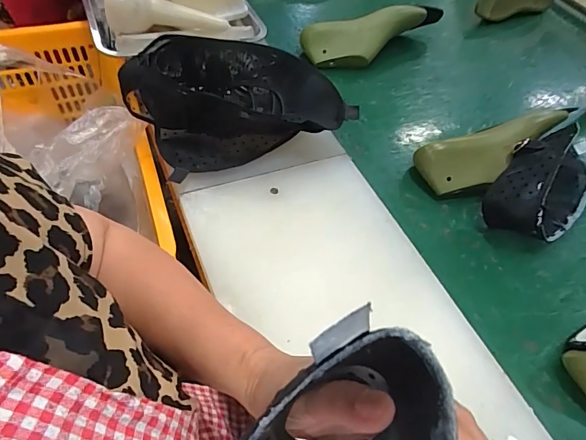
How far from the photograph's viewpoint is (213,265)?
48.2 centimetres

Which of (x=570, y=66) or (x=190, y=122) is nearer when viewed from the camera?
(x=190, y=122)

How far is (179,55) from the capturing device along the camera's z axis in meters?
0.60

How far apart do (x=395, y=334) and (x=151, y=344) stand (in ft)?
0.74

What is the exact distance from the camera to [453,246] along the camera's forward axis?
0.58 metres

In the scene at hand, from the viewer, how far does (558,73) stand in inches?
35.87

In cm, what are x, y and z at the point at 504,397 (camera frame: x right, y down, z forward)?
(20.9, 17.5, 41.1)

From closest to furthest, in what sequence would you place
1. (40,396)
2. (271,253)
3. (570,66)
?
(40,396)
(271,253)
(570,66)

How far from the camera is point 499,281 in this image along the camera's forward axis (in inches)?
21.83

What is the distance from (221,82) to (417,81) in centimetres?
42.1

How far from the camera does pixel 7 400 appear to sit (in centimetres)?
17.7

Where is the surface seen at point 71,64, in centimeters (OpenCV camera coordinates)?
(-47.1, -33.1, 86.5)

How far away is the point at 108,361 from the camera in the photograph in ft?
0.79

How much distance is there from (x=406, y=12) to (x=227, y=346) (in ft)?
2.56

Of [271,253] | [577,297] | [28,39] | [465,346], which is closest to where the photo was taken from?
[465,346]

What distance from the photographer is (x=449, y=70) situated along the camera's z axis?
871 millimetres

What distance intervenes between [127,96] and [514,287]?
581mm

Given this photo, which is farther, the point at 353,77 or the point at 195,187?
the point at 353,77

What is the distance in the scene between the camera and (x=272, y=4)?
104.9 cm

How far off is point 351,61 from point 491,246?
45.5 centimetres

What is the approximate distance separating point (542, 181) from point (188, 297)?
1.599ft

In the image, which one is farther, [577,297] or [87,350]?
[577,297]

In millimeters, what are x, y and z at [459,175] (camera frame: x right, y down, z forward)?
(248, -67, 618)
